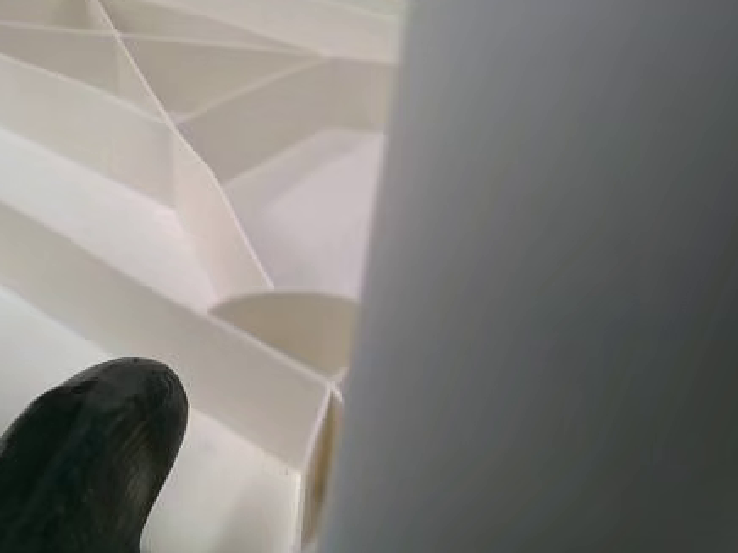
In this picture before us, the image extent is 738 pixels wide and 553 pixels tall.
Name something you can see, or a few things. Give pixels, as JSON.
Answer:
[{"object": "leg", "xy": [618, 313]}]

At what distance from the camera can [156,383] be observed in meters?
0.09

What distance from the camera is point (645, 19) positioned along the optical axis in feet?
0.25

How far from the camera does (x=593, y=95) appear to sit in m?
0.08

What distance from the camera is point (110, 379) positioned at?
8.2 centimetres

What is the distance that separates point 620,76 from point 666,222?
0.058 feet

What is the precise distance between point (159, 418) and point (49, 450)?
0.065ft

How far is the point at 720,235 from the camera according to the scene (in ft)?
0.26

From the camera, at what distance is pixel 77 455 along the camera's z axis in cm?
6.6

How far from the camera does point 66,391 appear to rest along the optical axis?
7.6cm

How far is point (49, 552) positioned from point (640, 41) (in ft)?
0.26

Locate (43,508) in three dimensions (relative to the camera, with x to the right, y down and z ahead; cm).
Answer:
(-3.0, 2.1, 5.9)

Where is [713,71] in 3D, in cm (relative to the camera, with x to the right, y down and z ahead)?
(3.4, -2.0, 7.1)

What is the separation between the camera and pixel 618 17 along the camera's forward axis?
0.262ft
